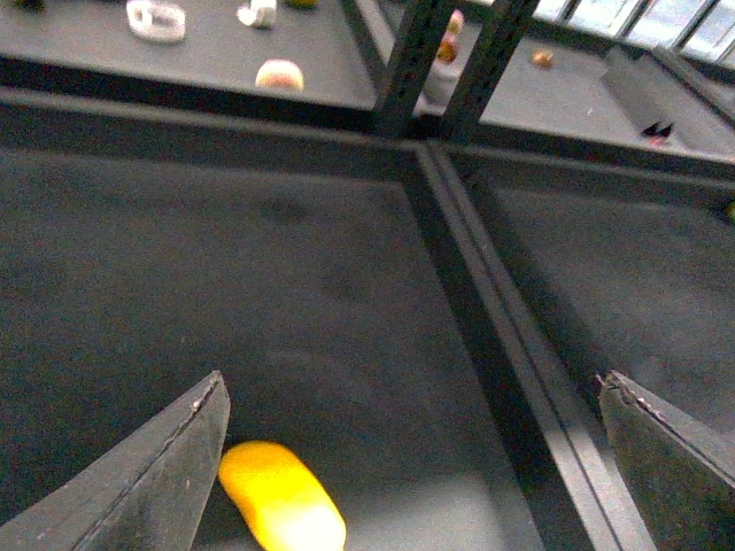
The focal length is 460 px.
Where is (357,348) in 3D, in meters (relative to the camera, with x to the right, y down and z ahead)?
(-0.012, 0.076, 0.520)

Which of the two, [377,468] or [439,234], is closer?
[377,468]

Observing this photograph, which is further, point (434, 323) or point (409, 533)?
point (434, 323)

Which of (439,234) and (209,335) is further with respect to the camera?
(439,234)

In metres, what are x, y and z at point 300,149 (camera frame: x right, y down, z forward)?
(-0.096, -0.186, 0.649)

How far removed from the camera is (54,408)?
39.8 centimetres

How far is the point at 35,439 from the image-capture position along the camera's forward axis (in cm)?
37.9

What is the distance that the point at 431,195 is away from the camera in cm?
65.4

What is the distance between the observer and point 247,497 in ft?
1.15

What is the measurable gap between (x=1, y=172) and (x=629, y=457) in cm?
67.7

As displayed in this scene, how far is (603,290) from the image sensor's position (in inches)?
29.42

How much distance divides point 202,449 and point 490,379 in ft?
1.55

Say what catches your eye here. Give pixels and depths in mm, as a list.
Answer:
- mango (280, 496): 350 mm
- black frame rail (481, 309): 542 mm

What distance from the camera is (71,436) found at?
38.8 cm

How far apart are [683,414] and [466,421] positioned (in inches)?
17.29

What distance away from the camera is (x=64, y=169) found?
564mm

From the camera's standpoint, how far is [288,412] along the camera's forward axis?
0.45 m

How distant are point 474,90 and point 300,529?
645mm
